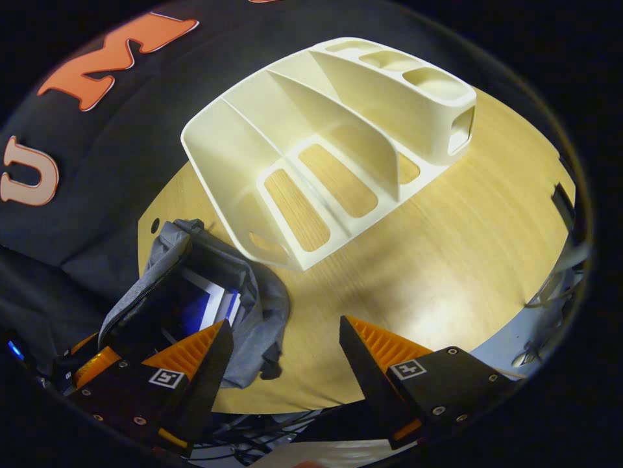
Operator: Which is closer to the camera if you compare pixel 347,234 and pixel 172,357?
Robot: Pixel 172,357
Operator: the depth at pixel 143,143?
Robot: 0.388 metres
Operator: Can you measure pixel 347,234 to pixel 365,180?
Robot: 0.096 metres
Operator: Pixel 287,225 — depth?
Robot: 0.319 metres
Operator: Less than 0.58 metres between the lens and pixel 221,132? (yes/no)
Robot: Yes
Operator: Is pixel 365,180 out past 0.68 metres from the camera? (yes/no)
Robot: No
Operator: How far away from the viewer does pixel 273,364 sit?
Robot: 0.249 metres
